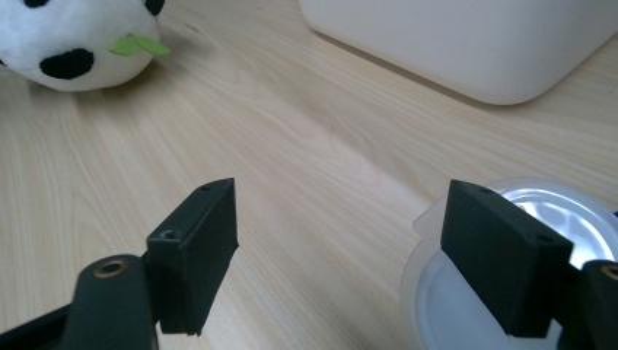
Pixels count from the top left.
### I'd like the distance from the camera to the foil lid at x=448, y=302. Answer in cm. No need to be exact.
11 cm

### the depth at the surface at x=271, y=101 in cm? No need to be exact.
27 cm

### How far back from the lens is the surface at x=583, y=83 in cm? No need to be exact.
21 cm

### Could you work out the distance between the foil lid at x=448, y=302 and the surface at x=423, y=274 in cm? No need to be exact.
1 cm

### Distance of the surface at x=229, y=131 from the lens in cm? No need to be exact.
26 cm

### Which would the camera see as farther away: the surface at x=506, y=328 or the surface at x=423, y=274?
the surface at x=423, y=274

### Which is the closer of the two, the surface at x=324, y=330 or the surface at x=542, y=199?
the surface at x=542, y=199

